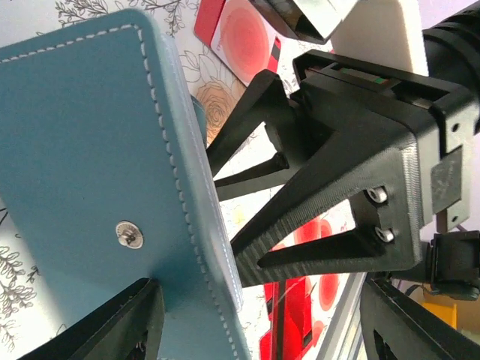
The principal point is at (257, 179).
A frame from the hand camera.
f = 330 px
**Question:** Using the camera axes x forward, y left, z up, what are the x, y, z coordinates of the red-dot card in centimeters?
**Answer:** (20.6, 1.5, 9.5)

